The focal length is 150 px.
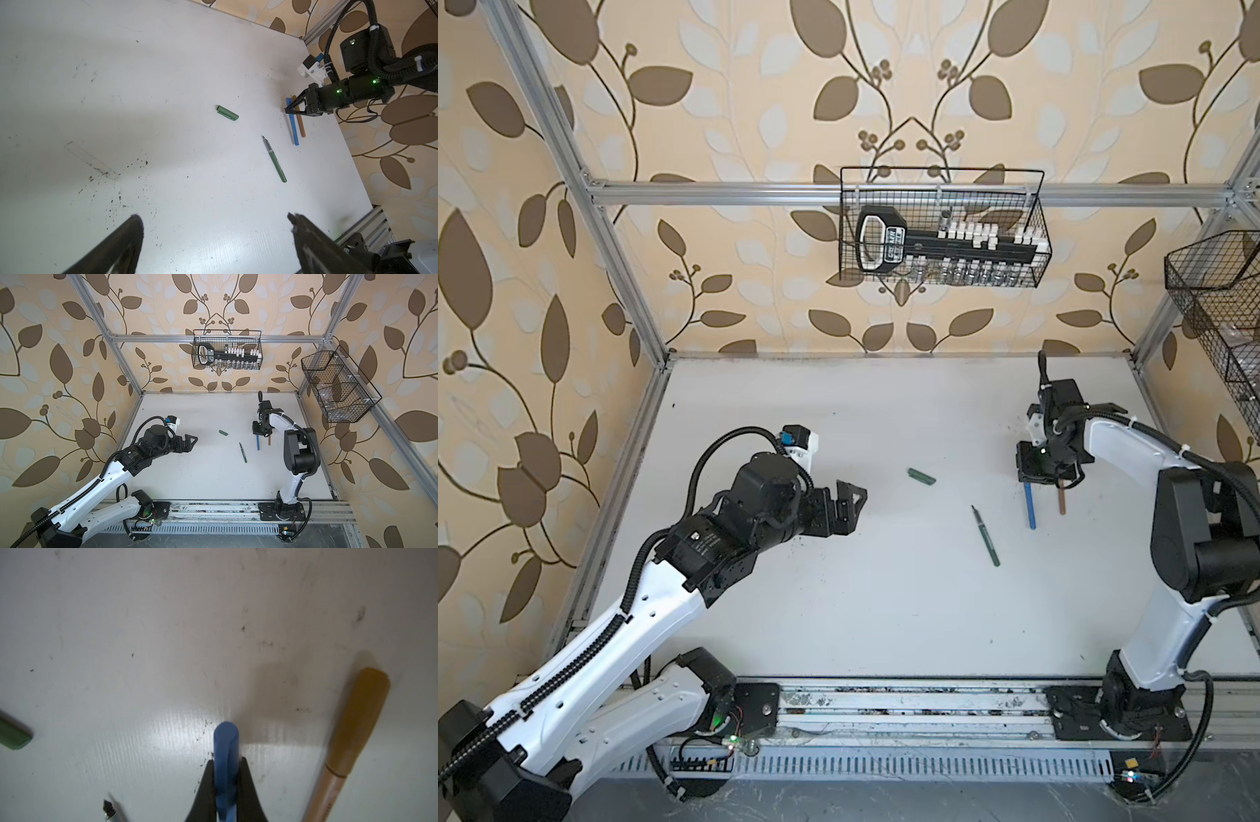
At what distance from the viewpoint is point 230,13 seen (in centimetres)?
54.4

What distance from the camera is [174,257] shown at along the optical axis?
0.25 m

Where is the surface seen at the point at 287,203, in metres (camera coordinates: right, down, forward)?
(0.172, 0.156, 0.383)

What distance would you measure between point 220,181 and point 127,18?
1.303 ft

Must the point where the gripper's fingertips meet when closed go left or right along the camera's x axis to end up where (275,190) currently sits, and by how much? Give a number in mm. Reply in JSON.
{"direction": "right", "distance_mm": 142}

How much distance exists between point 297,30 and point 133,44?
708 mm

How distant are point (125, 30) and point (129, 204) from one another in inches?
13.15

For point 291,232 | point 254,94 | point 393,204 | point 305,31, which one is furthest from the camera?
point 305,31

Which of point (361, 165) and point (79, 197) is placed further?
point (361, 165)

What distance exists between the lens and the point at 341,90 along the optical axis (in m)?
0.34

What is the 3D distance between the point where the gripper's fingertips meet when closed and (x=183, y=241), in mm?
212

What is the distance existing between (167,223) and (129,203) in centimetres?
6.9

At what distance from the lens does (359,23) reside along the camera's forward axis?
0.60m

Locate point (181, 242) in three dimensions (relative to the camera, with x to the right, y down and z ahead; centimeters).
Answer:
(-6.2, 16.8, 25.9)

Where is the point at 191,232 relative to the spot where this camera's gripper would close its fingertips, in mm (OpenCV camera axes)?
(-48, 107, 175)

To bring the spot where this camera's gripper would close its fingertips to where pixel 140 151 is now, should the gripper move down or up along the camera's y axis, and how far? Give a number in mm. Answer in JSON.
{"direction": "up", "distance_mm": 27}

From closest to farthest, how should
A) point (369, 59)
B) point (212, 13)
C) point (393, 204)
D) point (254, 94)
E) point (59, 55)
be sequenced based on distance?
point (59, 55)
point (369, 59)
point (254, 94)
point (212, 13)
point (393, 204)

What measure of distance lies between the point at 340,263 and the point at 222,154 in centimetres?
28.7

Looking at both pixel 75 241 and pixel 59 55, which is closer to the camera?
pixel 75 241

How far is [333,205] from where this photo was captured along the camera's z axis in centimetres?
45.8

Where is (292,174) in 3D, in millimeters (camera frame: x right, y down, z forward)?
(203, 96, 421)

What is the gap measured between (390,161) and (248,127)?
1.870 feet

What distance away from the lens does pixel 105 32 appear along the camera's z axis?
1.020ft

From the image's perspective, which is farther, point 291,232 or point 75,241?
point 291,232

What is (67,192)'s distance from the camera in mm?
216

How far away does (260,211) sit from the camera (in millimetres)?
343

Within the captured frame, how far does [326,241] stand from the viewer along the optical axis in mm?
70
